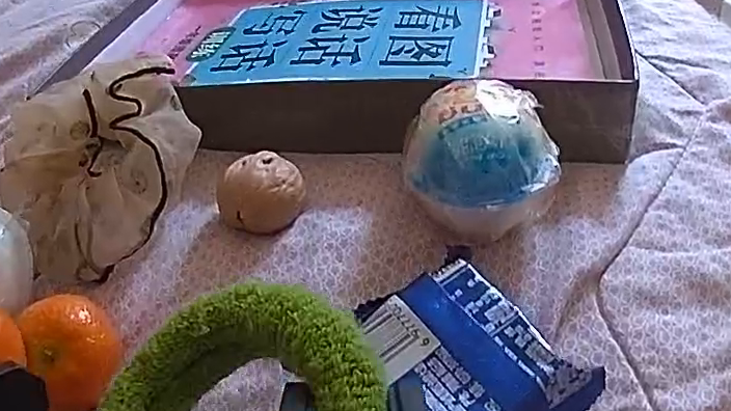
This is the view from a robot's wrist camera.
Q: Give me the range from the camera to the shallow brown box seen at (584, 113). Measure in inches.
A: 9.5 in
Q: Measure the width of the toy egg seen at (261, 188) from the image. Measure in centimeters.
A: 3.3 cm
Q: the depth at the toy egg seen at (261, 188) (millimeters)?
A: 224 mm
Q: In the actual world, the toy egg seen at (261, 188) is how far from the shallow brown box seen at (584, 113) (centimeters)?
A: 13.0 cm
